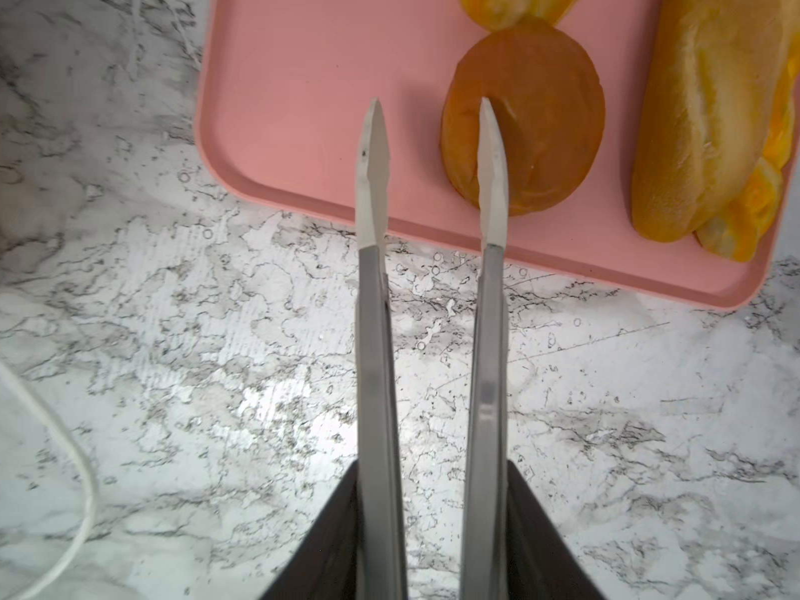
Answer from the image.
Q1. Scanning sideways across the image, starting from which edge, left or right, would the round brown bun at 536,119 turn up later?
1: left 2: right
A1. 1

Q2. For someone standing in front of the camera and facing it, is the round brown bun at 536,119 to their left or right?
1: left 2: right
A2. 1

